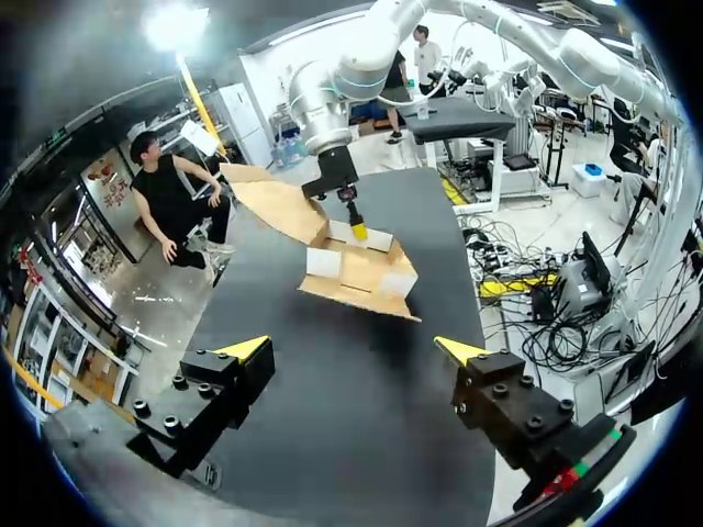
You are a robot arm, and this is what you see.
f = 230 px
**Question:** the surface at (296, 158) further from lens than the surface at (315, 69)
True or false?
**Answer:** true

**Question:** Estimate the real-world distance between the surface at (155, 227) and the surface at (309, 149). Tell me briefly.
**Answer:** I'd say 1524 millimeters.

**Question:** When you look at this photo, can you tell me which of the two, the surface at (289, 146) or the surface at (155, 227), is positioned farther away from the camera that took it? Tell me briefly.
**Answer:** It would be the surface at (289, 146).

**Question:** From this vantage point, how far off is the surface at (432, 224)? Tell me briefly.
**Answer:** Maybe 546 millimeters.

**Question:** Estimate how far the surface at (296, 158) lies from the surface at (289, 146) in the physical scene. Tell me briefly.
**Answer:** I get 250 millimeters.

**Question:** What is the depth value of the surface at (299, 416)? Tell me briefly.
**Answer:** 308 millimeters, roughly.

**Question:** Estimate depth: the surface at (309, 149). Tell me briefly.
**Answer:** Maybe 409 millimeters.

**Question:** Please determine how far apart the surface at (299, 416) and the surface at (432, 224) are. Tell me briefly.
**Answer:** It comes to 504 millimeters.

